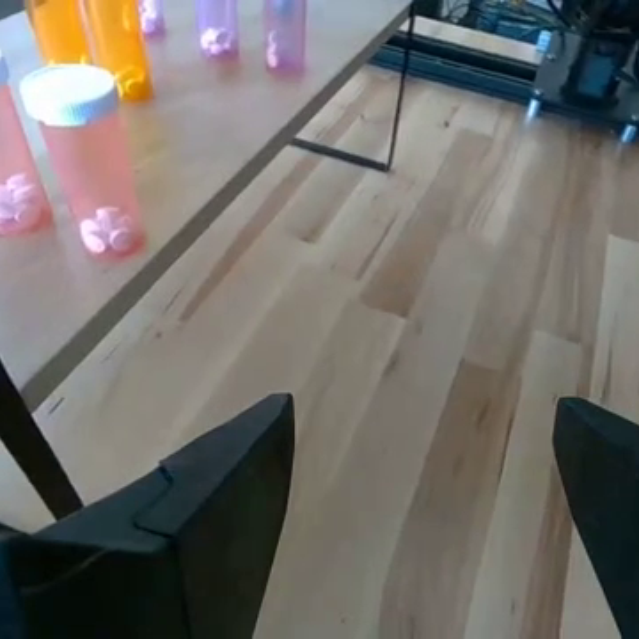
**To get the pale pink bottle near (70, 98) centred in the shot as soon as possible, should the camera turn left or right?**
left

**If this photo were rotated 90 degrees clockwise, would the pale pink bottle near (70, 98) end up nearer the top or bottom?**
top

